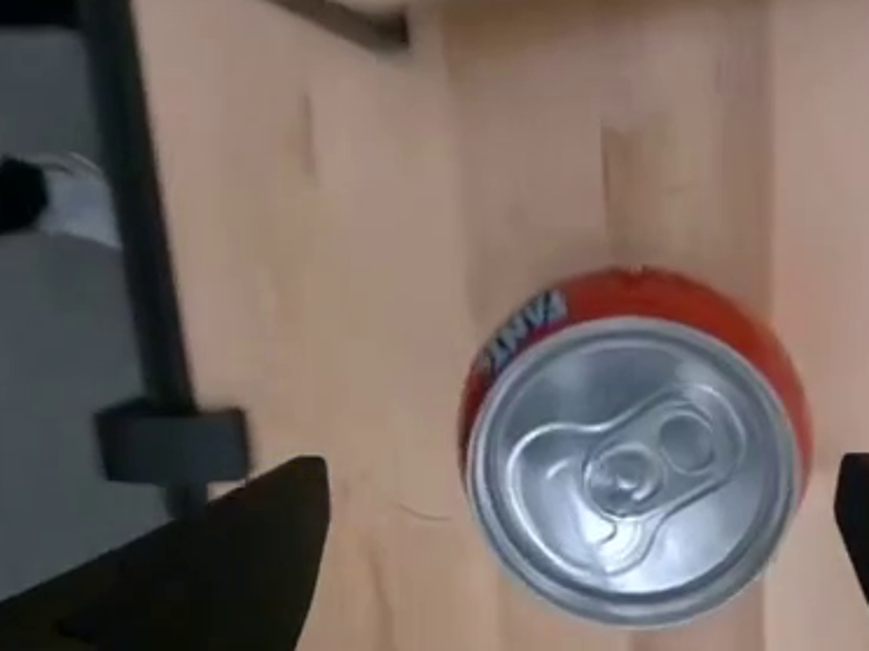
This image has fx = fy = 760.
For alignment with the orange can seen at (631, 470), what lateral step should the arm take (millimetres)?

7 mm right or so.

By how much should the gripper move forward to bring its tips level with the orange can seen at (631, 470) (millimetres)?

Close to 9 mm.

